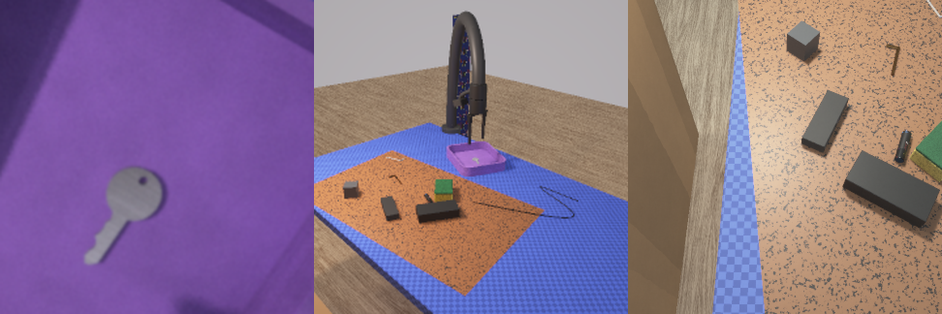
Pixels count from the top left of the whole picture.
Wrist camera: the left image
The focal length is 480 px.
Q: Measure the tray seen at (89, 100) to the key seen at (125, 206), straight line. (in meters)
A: Roughly 0.049 meters.
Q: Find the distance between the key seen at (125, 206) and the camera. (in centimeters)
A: Roughly 21.2 centimeters.
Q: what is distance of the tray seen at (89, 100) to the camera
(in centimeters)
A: Roughly 20.4 centimeters.
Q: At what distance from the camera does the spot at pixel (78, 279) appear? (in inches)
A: Roughly 8.7 inches.
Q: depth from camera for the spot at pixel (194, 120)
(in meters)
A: Roughly 0.212 meters.
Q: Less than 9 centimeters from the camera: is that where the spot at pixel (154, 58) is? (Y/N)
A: N.
